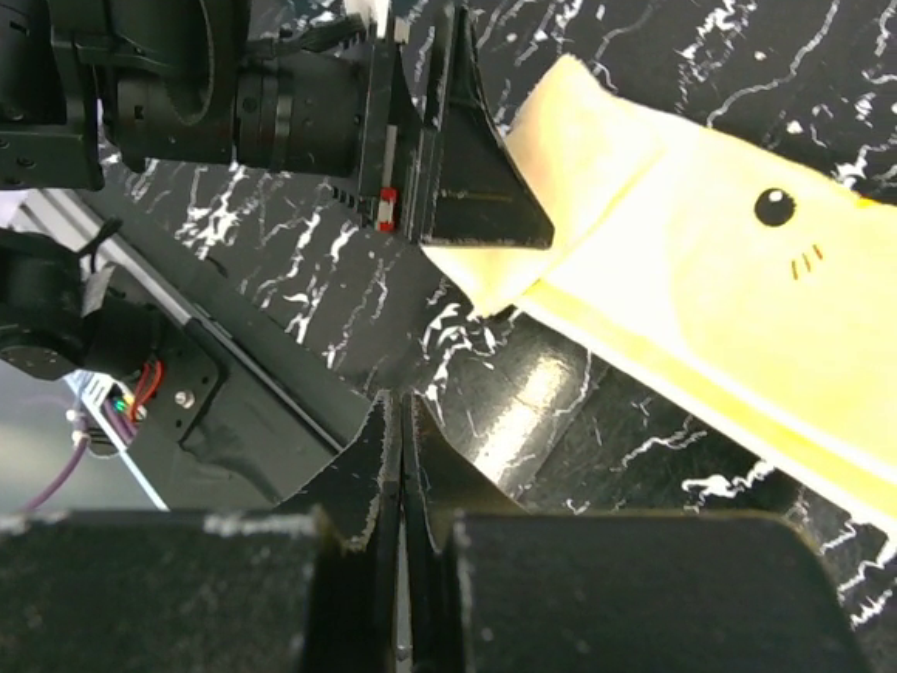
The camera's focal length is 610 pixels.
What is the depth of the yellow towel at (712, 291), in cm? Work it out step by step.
Physical span: about 12.9 cm
Endpoints: (659, 390), (784, 161)
Span in pixels = sqrt((784 - 659)^2 + (390 - 161)^2) = 261 px
Depth = focal length * physical span / span in pixels = 610 * 12.9 / 261 = 30.1 cm
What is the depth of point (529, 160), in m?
0.346
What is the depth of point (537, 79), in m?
0.394
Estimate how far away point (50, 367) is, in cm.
42.5
